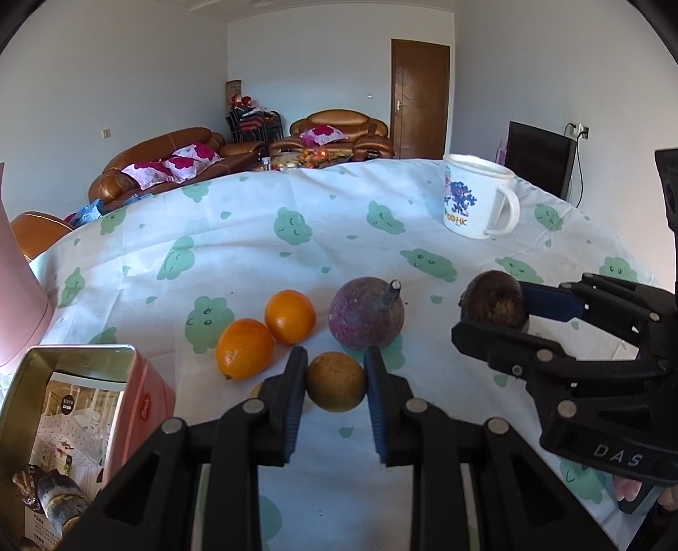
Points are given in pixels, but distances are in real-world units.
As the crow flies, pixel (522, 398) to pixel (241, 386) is 0.19 m.
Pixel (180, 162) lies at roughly 2.12 m from the camera.
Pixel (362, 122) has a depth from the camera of 3.31 m.
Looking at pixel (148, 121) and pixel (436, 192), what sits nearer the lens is pixel (436, 192).
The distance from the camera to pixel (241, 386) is 0.16 m.
